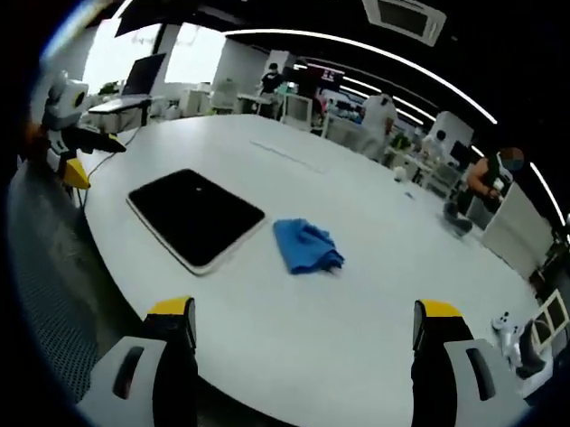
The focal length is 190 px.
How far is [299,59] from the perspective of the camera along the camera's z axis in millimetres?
4500

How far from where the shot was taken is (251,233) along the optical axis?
282 millimetres

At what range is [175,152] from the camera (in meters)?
0.450

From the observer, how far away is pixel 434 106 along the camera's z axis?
3.092m

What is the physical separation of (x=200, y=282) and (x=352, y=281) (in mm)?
208

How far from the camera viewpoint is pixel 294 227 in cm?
29.7

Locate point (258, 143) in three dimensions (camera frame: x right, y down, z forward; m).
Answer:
(-0.097, -0.253, 0.660)

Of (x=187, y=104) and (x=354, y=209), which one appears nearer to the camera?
(x=354, y=209)

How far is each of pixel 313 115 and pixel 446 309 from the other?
2.472 metres

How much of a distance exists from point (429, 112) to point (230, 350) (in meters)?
5.556

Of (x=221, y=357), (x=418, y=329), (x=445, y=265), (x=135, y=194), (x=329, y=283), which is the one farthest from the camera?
(x=445, y=265)

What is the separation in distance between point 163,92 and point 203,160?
4991mm

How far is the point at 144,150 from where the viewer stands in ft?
1.380

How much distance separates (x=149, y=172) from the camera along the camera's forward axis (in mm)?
340

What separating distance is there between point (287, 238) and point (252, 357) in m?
0.175

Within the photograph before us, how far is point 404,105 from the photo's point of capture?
3.671m

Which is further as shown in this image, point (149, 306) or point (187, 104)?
point (187, 104)

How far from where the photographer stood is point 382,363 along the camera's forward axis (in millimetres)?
151

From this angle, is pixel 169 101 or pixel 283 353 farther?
pixel 169 101

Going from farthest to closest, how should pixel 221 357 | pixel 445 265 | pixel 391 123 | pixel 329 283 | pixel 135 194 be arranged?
pixel 391 123 > pixel 445 265 > pixel 135 194 > pixel 329 283 > pixel 221 357

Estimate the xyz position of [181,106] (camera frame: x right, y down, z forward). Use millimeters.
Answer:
(-2643, -2657, 3717)

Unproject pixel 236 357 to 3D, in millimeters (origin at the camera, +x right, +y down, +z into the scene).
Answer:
(-49, 137, 139)

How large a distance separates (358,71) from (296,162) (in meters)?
5.329
